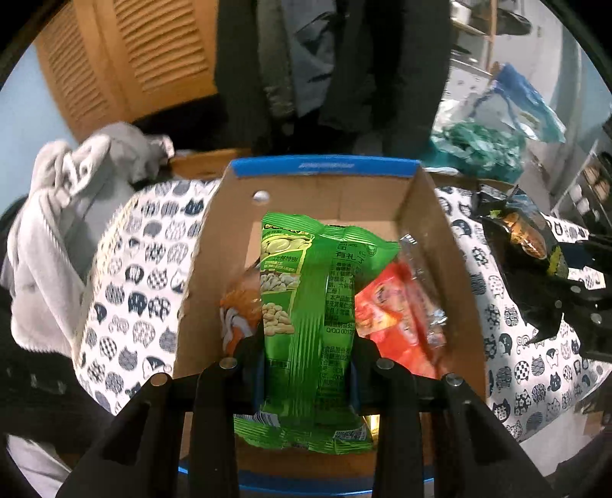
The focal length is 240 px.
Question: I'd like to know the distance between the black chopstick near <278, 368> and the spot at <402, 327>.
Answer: The camera can't see the black chopstick from here.

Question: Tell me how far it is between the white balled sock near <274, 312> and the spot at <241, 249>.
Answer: No white balled sock in view, so I can't say.

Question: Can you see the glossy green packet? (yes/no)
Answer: Yes.

